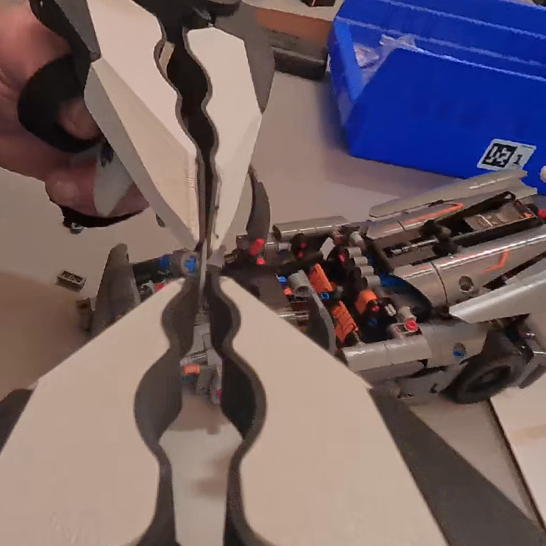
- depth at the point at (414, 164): 0.56 metres
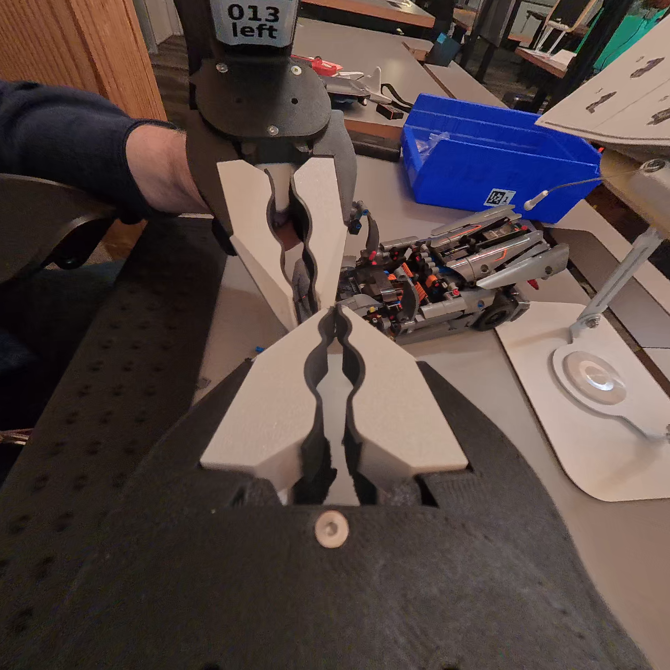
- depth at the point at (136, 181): 0.24 metres
